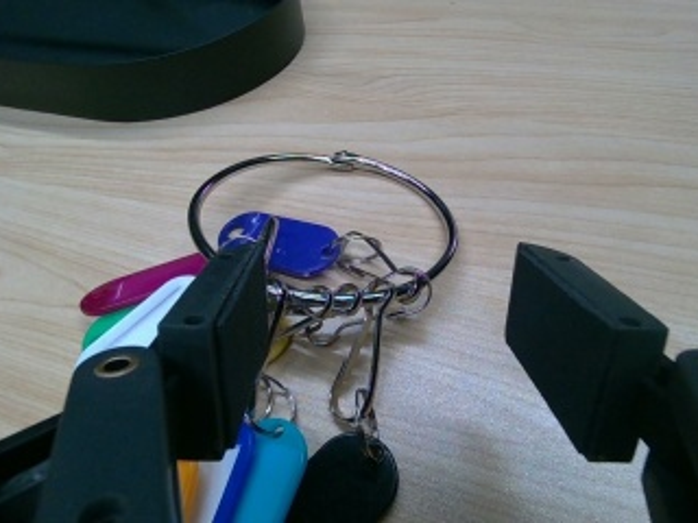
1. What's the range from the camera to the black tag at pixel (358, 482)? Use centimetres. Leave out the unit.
11.1
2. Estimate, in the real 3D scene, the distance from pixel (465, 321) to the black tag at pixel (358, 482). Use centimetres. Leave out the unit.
5.7
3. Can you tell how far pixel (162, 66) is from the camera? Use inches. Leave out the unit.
8.3
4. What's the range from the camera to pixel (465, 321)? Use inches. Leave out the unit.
5.6
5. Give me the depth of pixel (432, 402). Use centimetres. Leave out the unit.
12.7
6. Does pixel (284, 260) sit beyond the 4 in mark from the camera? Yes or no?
yes
